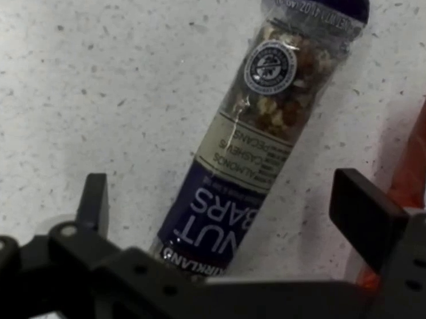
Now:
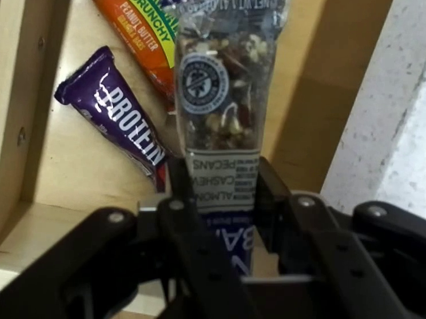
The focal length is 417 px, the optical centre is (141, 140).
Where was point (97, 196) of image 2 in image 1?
out of view
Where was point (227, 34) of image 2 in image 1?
moved
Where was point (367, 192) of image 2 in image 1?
out of view
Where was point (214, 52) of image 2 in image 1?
moved
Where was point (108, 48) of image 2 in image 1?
out of view
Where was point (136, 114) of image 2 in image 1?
out of view
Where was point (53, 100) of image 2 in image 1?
out of view
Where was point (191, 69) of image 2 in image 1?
moved
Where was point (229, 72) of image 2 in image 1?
moved
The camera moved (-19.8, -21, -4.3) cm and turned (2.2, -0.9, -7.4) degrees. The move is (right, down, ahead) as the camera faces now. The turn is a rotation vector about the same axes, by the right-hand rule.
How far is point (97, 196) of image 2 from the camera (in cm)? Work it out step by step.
Same point in image 1: out of view, so can't triangulate
Estimated depth ≈ 32.1 cm
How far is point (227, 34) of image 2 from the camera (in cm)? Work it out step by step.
Same point in image 1: it moved, so can't triangulate
Estimated depth ≈ 12.8 cm
